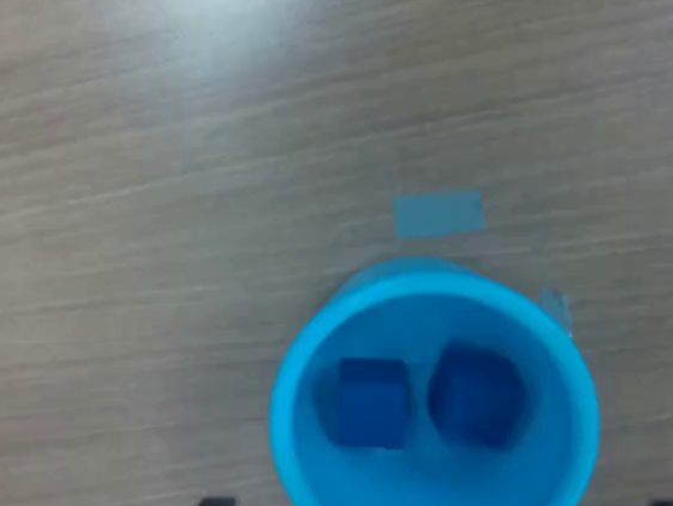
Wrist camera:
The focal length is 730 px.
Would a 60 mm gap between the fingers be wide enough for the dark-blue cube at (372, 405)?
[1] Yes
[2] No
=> [1]
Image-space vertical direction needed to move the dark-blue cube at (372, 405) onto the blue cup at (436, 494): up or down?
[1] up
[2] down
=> [2]
